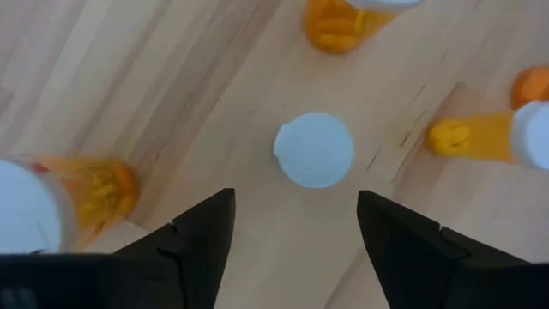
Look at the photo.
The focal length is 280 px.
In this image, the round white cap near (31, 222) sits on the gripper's left.
